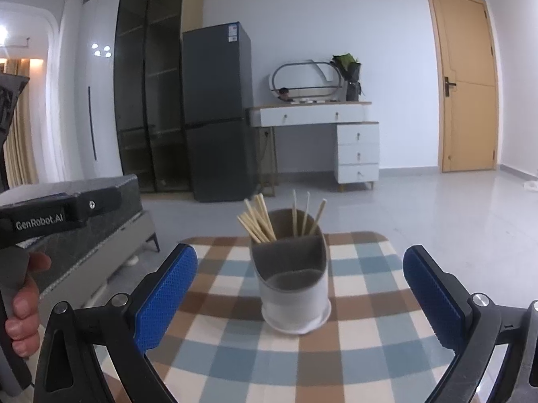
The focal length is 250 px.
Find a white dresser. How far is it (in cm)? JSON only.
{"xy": [358, 139], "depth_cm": 187.8}
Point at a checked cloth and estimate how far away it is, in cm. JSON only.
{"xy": [376, 360], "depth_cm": 27.0}
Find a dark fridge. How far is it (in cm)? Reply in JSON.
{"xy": [218, 83], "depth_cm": 168.6}
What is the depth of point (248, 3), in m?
2.00
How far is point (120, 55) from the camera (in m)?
1.67
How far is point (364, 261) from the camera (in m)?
0.53
